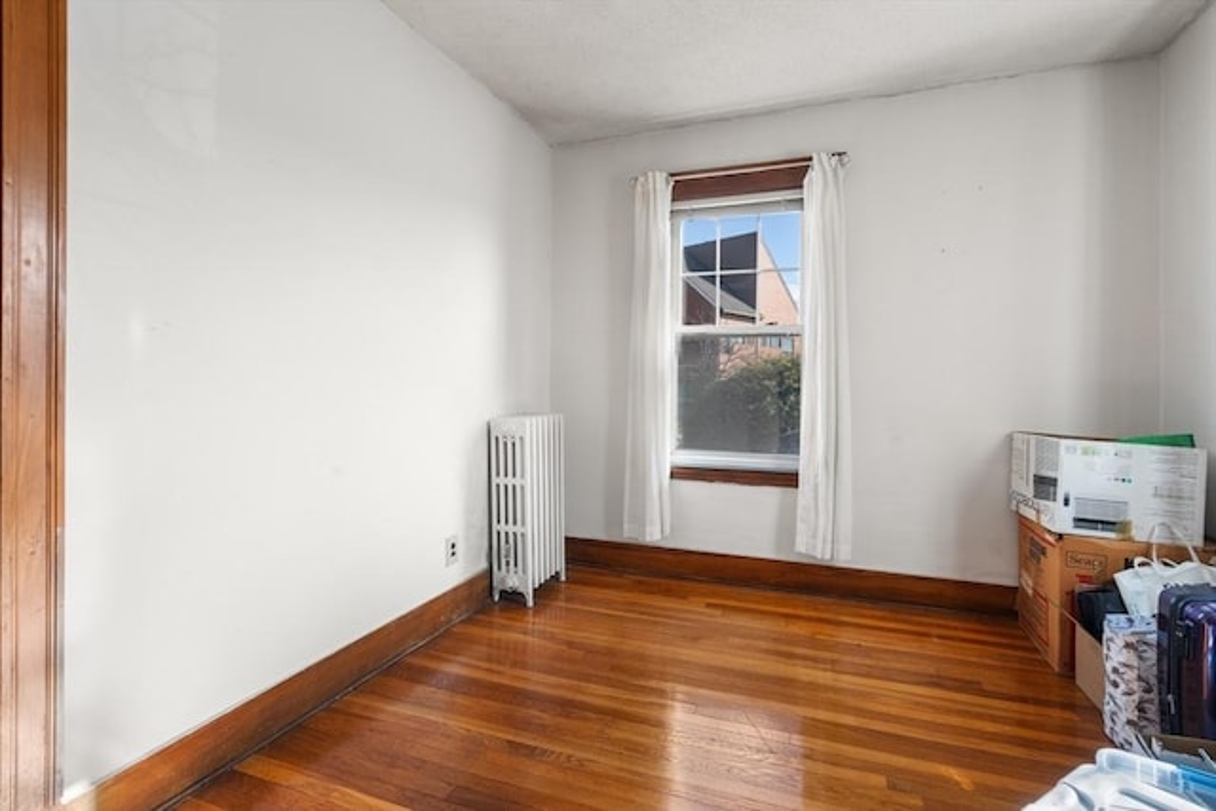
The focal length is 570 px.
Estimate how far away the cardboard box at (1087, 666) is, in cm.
201.8
